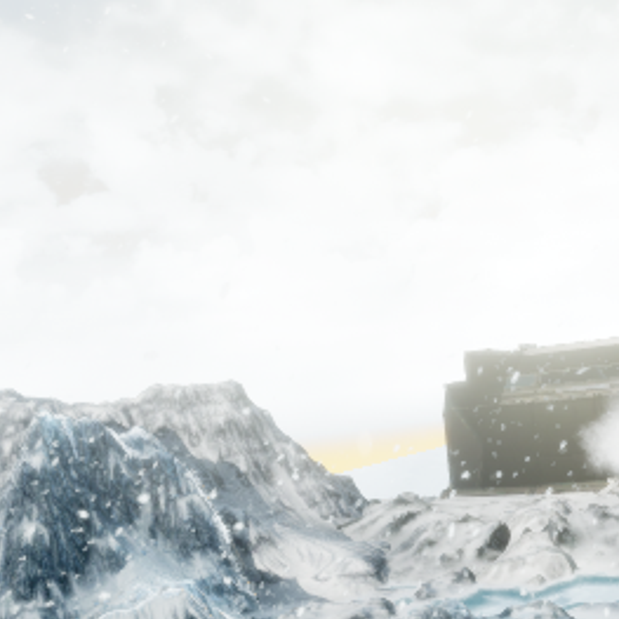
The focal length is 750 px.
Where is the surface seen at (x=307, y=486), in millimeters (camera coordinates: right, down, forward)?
(284, 5484, 27117)

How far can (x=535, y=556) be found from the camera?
19843mm

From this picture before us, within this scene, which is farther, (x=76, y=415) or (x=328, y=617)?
(x=76, y=415)

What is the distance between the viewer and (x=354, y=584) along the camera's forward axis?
21.2 m

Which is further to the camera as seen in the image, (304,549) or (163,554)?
(304,549)

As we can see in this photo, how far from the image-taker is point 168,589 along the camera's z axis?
17874 millimetres

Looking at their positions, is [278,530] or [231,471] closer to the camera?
[278,530]

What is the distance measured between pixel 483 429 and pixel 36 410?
14520 millimetres

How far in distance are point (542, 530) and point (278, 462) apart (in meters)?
9.52

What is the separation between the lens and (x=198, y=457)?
26.7 metres

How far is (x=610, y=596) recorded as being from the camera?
1814 centimetres

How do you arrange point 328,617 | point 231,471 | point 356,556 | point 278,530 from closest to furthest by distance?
1. point 328,617
2. point 356,556
3. point 278,530
4. point 231,471

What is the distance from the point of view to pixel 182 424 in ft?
90.8

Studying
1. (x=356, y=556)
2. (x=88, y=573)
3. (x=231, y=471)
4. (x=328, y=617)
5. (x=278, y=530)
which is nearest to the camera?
(x=328, y=617)

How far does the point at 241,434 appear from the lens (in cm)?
2748

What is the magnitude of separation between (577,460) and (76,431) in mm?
15509

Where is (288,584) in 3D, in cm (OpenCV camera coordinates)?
(-19, 674, 2181)

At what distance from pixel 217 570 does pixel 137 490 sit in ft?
11.5

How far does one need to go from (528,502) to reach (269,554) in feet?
26.0

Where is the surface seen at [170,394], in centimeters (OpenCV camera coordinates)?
(-433, 253, 2839)

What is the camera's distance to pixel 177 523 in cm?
2222

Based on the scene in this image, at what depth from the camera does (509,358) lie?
3048 centimetres

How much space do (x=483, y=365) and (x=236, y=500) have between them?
1113cm
